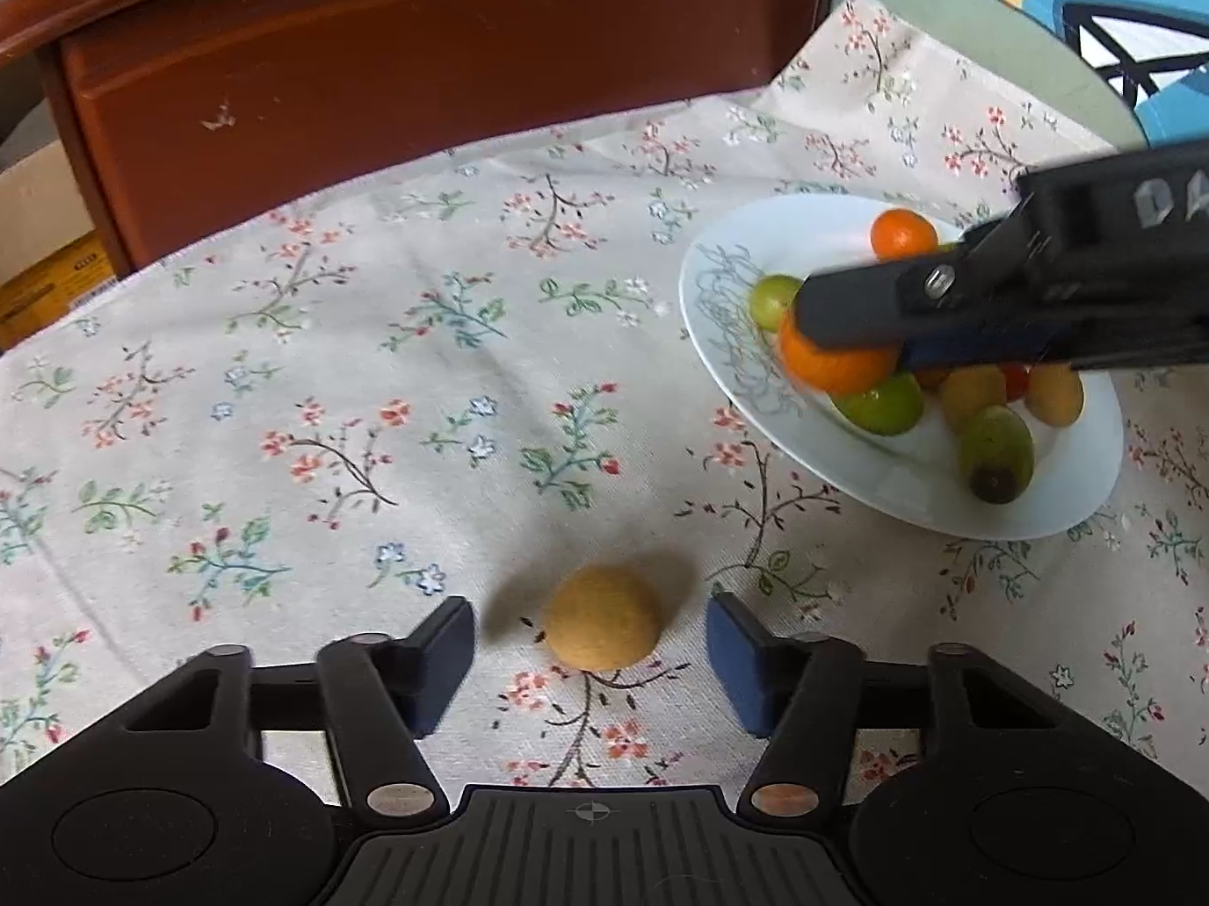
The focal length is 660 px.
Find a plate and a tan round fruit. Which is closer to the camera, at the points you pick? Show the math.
Plate: at (901, 495), depth ≈ 19.0 cm
Tan round fruit: at (604, 618), depth ≈ 15.6 cm
Comparison: 15.6 < 19.0
Closer: tan round fruit
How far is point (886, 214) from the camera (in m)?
0.274
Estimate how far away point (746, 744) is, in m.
0.156
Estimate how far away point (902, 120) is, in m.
0.346
